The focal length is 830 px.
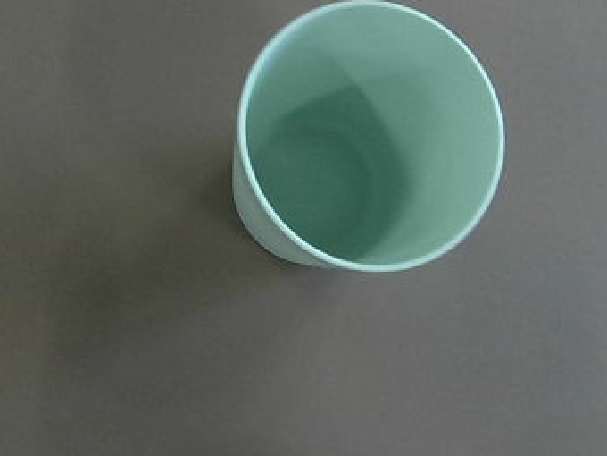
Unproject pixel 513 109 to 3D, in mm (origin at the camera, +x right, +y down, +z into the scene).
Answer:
(84, -47, 326)

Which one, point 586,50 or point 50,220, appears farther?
point 586,50

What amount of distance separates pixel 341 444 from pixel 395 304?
0.170 ft

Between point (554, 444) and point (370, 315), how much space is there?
0.276 feet

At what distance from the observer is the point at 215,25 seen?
0.30m

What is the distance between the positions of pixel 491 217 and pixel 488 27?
0.08 metres

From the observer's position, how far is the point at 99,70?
0.958ft

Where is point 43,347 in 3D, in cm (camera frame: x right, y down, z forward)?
(-8.4, 3.8, 27.5)

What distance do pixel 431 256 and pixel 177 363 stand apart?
0.10 metres

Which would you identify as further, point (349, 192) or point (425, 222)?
point (349, 192)

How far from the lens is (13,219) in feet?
0.91

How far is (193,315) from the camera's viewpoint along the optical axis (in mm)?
287

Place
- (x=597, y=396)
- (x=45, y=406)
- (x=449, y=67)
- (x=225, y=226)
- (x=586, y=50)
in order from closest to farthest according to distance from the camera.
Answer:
(x=449, y=67)
(x=45, y=406)
(x=225, y=226)
(x=597, y=396)
(x=586, y=50)

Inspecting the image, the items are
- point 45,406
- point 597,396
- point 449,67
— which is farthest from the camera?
point 597,396

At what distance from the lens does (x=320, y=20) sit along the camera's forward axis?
0.23 m

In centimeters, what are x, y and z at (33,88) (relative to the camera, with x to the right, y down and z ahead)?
(-9.3, -4.8, 28.6)

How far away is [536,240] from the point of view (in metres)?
0.32

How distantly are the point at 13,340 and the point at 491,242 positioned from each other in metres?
0.17

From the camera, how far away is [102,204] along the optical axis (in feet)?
0.94

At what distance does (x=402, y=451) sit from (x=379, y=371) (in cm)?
2.9

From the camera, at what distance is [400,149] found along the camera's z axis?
28.8 cm

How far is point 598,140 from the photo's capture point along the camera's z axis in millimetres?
332

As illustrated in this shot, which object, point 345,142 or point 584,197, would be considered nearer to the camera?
point 345,142
